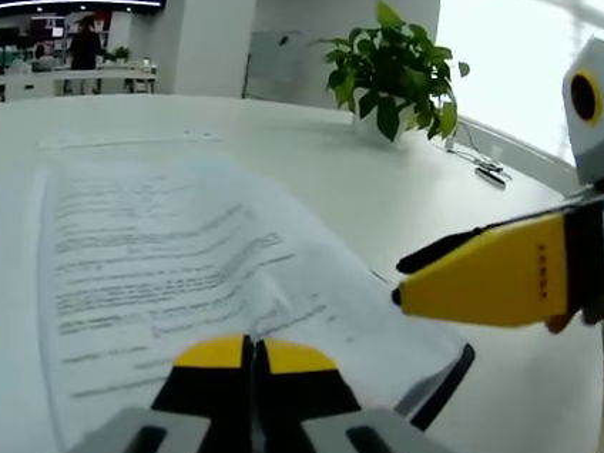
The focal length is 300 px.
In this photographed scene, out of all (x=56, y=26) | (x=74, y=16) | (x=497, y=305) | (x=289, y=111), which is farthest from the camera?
(x=74, y=16)

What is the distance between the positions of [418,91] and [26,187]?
65.8 centimetres

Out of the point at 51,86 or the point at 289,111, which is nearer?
the point at 289,111

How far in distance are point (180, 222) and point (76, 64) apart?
4.45 metres

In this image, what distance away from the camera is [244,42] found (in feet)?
8.22

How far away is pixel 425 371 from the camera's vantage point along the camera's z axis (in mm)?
121

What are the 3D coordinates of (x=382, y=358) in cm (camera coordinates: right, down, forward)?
(3.8, 6.0, 12.5)

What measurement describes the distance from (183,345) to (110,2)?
731.8cm

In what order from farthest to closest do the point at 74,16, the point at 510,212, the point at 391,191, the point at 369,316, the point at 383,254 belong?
1. the point at 74,16
2. the point at 510,212
3. the point at 391,191
4. the point at 383,254
5. the point at 369,316

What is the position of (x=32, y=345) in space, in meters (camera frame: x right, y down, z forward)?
(-0.106, 0.053, 0.078)

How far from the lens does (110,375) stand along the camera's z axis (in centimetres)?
8.5

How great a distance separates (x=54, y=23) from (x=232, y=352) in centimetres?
539.2

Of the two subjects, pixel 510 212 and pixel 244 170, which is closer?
pixel 244 170

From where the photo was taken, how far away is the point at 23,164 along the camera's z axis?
0.721ft

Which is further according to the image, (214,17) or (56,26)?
(56,26)

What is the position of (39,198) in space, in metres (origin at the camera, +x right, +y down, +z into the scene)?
(-0.197, -0.017, 0.162)

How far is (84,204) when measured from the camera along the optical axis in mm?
175

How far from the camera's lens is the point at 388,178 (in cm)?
44.4

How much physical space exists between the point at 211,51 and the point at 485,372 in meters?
2.93

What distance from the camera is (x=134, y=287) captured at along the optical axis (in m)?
0.13

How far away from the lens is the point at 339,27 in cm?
251.5

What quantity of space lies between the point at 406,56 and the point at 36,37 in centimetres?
507.4

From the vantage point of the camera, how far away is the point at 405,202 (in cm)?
36.5
